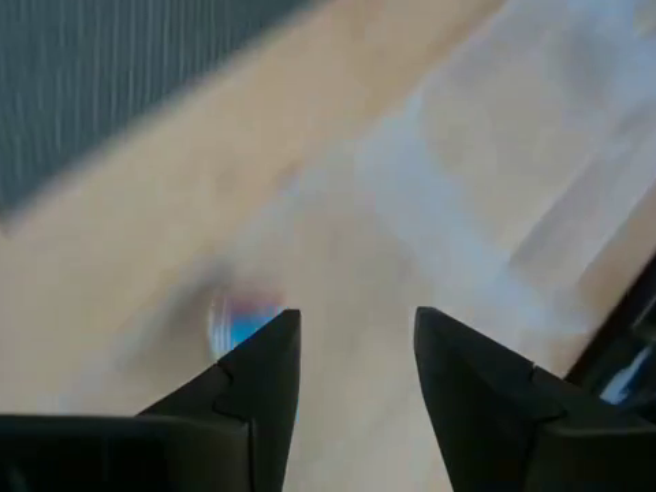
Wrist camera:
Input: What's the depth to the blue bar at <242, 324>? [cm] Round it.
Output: Approx. 23 cm.
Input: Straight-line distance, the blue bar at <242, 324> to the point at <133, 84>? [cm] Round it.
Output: Approx. 14 cm.
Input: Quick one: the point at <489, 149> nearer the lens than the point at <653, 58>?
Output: Yep.
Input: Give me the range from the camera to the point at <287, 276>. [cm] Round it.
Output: Approx. 25 cm.
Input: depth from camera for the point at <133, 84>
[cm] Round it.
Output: Approx. 22 cm.
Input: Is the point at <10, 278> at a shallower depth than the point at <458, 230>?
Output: Yep.
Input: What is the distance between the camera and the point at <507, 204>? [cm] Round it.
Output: Approx. 31 cm.
